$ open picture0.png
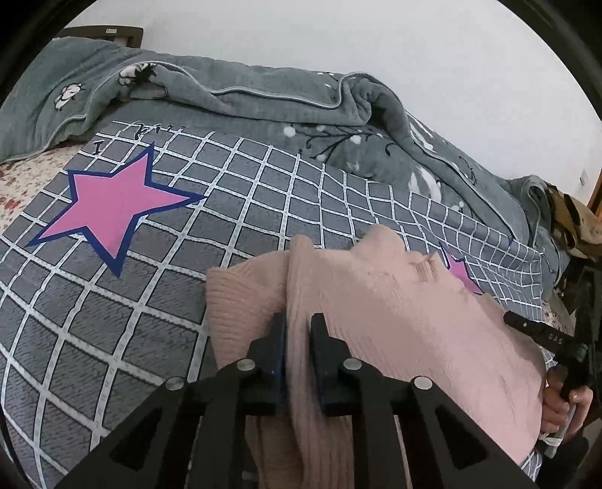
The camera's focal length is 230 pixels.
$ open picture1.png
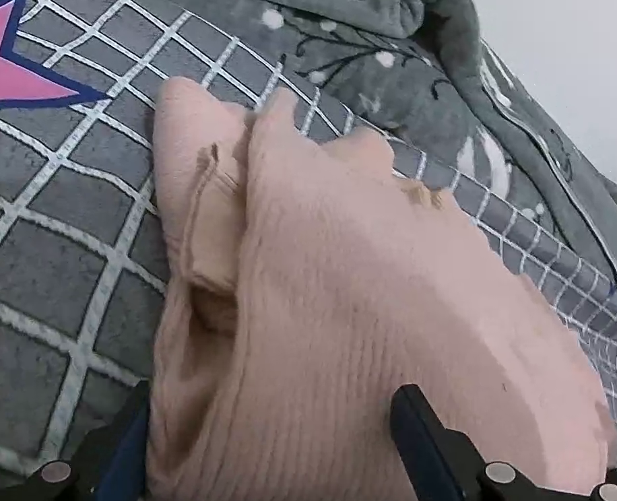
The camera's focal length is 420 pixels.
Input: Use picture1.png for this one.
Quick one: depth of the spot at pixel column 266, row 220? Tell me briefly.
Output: Close to 13.5 cm.
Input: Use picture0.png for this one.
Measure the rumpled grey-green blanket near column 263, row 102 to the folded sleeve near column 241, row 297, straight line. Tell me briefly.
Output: I'd say 32.5 cm.
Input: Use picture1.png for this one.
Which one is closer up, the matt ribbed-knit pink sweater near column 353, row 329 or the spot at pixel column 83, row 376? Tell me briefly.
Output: The spot at pixel column 83, row 376 is in front.
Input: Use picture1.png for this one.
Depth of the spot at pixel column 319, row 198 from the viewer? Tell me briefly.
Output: About 15.8 cm.
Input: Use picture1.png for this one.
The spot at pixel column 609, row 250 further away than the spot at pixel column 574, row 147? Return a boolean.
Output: False
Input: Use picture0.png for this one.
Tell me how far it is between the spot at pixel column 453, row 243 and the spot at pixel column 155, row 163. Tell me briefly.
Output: About 49.2 cm.
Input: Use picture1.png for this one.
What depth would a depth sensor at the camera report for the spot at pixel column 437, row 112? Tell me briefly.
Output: Maybe 38.3 cm.
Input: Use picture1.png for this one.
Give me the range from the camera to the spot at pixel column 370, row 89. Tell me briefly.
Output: I'd say 36.6 cm.
